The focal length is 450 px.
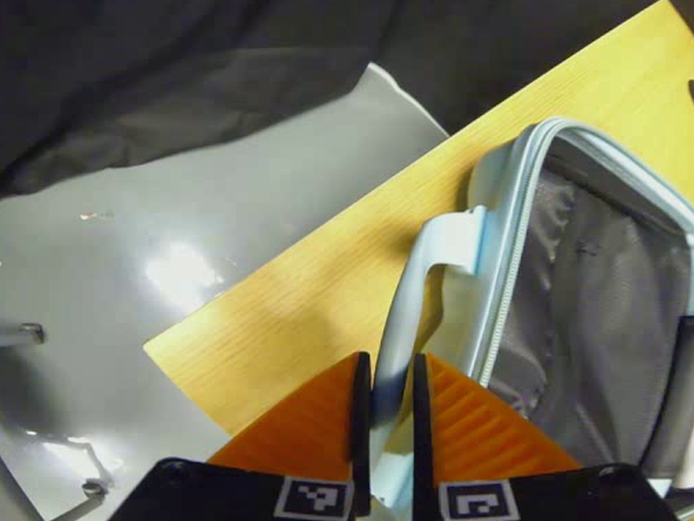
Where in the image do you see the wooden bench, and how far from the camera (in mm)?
(333, 290), 212 mm

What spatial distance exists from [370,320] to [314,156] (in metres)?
0.730

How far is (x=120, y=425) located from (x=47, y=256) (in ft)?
1.221

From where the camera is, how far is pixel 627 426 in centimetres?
21.6

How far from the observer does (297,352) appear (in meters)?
0.204

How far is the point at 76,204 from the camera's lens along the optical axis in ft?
2.306

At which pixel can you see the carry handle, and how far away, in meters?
(436, 256), 0.167 meters

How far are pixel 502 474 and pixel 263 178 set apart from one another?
2.692 feet

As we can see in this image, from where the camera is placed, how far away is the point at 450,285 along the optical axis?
193 mm

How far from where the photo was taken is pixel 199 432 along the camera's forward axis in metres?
0.762

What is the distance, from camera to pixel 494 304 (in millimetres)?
166

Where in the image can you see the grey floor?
(140,276)

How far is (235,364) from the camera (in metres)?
0.193

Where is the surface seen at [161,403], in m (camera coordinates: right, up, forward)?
(-0.349, -0.315, 0.740)

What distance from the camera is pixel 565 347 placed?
21.7 cm

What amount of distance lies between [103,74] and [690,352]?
0.712 metres

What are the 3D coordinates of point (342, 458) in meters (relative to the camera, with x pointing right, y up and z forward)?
(-0.002, -0.052, 0.092)

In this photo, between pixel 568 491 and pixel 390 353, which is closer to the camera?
pixel 568 491

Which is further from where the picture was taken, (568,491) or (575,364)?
(575,364)
